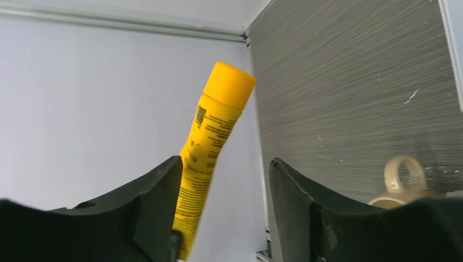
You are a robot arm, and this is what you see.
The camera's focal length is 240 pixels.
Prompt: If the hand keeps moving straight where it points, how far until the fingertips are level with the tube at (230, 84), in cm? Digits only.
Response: 2.8

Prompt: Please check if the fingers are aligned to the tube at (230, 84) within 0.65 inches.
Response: Nope.

